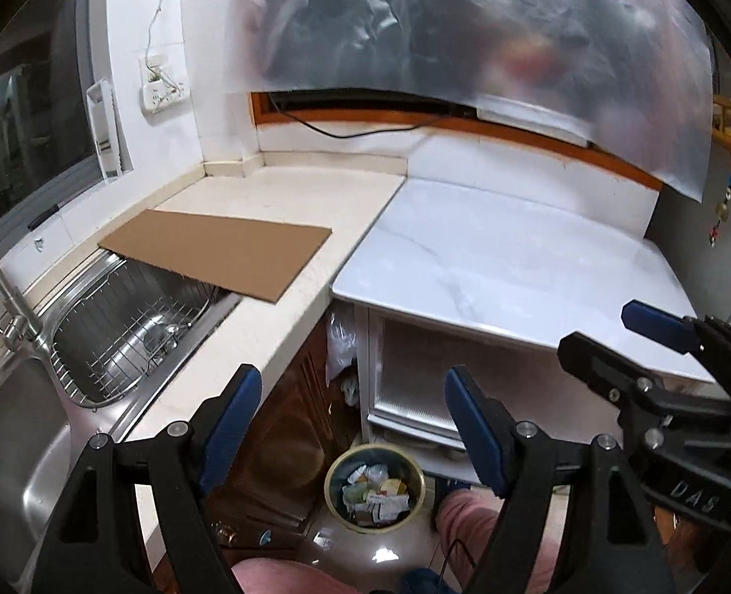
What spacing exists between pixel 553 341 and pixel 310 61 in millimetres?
766

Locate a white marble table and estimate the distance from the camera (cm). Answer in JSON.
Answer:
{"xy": [509, 266], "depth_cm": 45.0}

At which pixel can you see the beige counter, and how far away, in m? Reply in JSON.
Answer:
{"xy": [274, 192], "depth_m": 0.671}

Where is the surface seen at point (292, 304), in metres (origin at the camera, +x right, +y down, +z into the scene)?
(-0.095, 0.009, 0.390)

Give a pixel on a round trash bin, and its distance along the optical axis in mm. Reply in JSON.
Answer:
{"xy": [374, 487], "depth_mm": 794}

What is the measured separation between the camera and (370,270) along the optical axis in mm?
443

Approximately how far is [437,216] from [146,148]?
846 mm

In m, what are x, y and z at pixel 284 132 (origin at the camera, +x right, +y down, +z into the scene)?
(-0.223, -0.459, 0.738)

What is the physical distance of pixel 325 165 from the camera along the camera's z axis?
76.1 centimetres

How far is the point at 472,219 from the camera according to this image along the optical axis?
564 millimetres

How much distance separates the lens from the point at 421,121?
0.594m

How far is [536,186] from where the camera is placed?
1.882ft

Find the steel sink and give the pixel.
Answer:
(132, 330)

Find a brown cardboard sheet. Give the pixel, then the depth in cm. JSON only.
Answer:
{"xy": [220, 253], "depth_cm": 47.8}

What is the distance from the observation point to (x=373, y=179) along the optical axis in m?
0.715

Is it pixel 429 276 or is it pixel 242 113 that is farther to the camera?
pixel 242 113

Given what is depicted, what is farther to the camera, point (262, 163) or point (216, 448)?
point (262, 163)

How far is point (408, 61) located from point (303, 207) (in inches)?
15.62

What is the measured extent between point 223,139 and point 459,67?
71.2 cm

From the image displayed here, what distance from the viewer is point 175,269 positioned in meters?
0.451

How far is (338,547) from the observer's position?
2.466 feet

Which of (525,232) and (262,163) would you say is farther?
(262,163)
